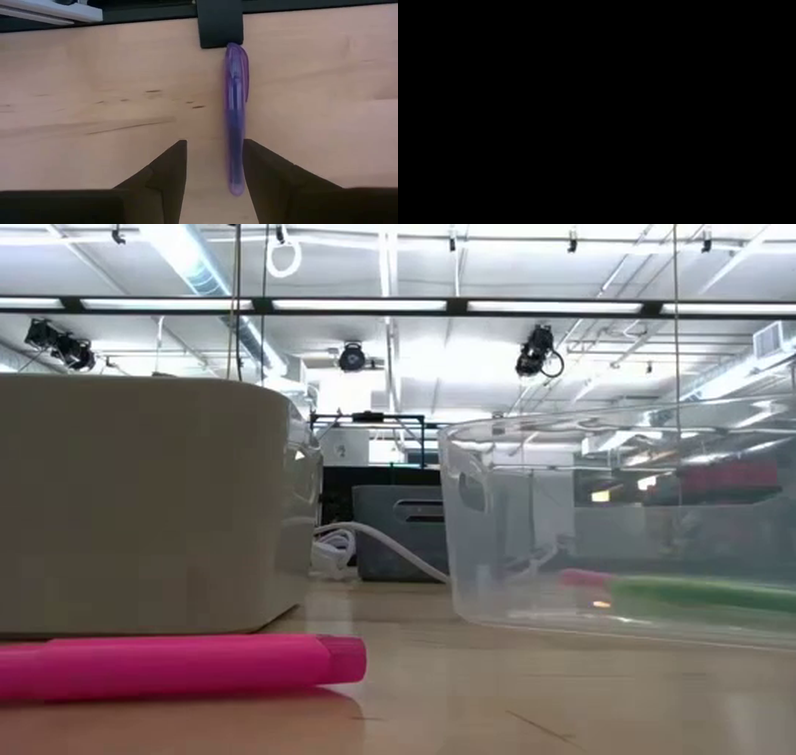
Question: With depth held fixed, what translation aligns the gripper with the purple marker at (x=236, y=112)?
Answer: Shift it 1.2 cm to the right and 1.5 cm up.

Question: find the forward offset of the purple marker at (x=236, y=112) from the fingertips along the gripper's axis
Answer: Close to 1.5 cm.

